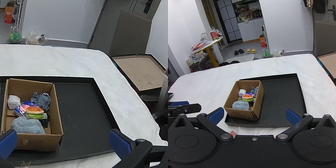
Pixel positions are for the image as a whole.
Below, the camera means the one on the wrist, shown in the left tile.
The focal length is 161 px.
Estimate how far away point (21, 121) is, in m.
0.406
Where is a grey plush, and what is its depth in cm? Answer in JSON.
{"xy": [42, 99], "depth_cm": 52.5}
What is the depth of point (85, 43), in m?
2.064
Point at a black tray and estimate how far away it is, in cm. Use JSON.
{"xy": [83, 113], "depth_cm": 59.6}
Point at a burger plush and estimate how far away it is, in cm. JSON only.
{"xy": [34, 112], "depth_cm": 44.4}
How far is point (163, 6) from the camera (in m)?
0.979
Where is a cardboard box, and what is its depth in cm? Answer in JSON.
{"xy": [53, 115], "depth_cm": 48.7}
